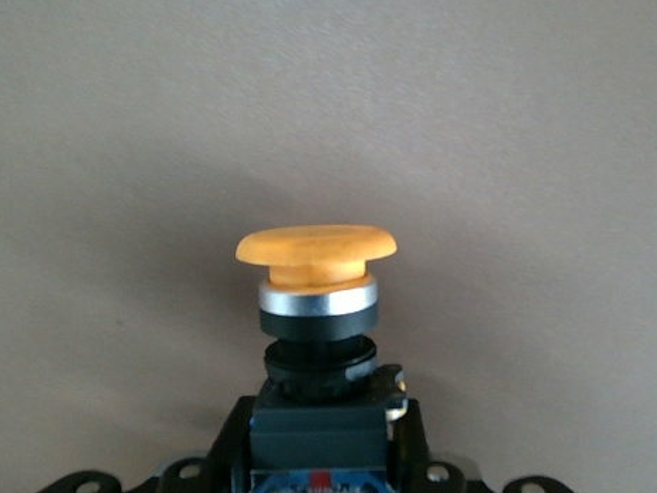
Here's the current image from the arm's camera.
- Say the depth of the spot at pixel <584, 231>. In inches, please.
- 6.6 inches
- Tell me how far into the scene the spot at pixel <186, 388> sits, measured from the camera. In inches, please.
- 7.1 inches
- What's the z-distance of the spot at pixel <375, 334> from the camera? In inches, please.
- 6.9 inches
